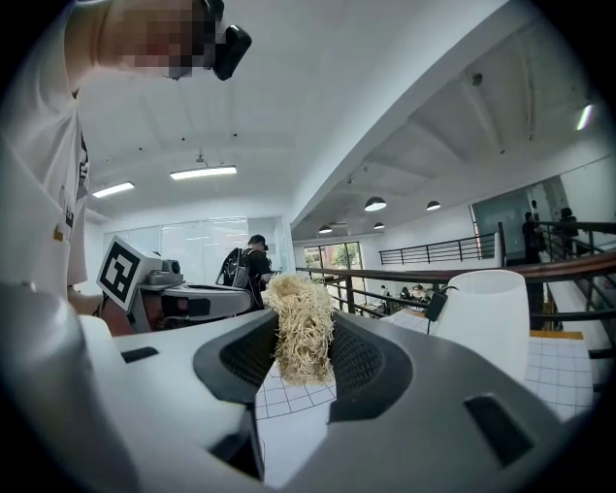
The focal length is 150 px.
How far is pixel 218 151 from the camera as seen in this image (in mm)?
2555

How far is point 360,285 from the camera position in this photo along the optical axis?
743.8 cm

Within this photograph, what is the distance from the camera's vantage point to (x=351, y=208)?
264.98 inches

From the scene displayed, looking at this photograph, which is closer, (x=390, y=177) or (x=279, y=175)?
(x=279, y=175)

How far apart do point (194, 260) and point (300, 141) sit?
354.1cm

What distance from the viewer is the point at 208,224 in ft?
10.290

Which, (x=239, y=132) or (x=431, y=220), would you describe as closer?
(x=239, y=132)

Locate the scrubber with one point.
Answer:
(301, 328)

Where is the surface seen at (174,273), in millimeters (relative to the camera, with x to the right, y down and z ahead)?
(-186, 38, 161)

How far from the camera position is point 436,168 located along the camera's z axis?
3832 millimetres

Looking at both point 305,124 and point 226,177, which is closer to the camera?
point 305,124

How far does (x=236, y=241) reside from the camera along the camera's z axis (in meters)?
3.349

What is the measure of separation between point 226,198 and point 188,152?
1.403 metres

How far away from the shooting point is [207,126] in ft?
6.191

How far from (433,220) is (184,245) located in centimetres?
881.1

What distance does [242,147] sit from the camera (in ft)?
8.588

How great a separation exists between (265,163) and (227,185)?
113.9 cm

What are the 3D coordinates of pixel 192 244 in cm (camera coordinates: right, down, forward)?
(-275.9, -4.4, 296.9)
